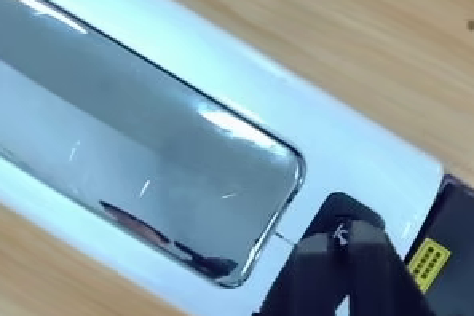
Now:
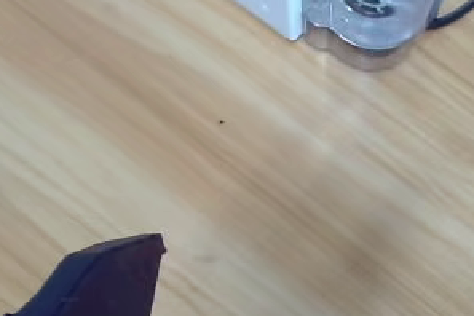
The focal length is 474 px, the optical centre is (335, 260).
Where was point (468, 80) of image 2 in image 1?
out of view
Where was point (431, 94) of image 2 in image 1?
out of view
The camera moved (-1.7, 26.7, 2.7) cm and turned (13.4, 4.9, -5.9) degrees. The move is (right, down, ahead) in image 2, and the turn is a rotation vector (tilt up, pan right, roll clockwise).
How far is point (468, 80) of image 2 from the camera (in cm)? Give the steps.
Same point in image 1: out of view, so can't triangulate
Estimated depth ~ 32.7 cm
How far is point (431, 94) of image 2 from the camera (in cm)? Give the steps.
Same point in image 1: out of view, so can't triangulate
Estimated depth ~ 32.4 cm
